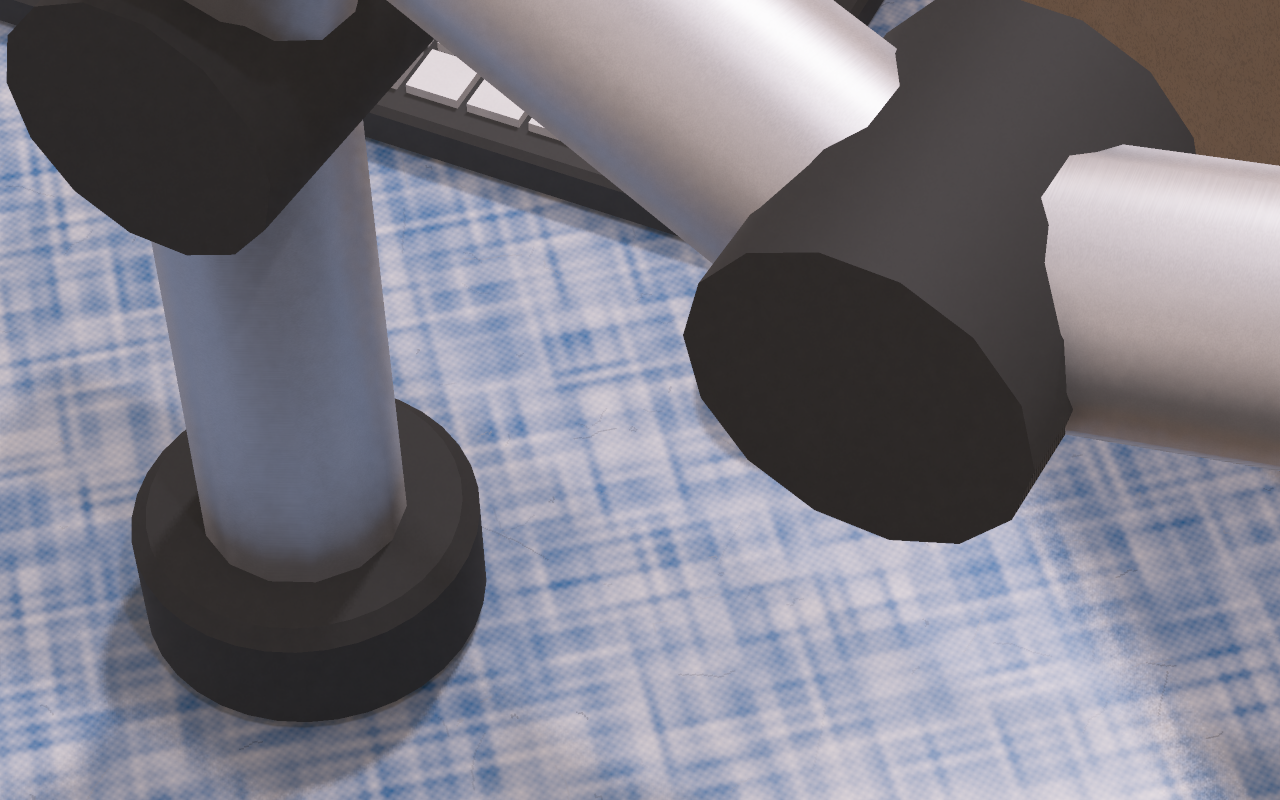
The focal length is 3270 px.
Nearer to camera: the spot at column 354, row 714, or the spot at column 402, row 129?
spot at column 354, row 714

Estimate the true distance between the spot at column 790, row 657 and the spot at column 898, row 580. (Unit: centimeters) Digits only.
3.6

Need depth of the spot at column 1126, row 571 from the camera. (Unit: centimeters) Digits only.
80.7

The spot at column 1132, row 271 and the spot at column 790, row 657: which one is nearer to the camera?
spot at column 1132, row 271

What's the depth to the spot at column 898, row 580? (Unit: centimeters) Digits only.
80.7

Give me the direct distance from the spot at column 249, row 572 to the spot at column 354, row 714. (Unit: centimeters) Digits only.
4.3

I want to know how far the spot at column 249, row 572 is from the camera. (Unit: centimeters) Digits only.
76.8

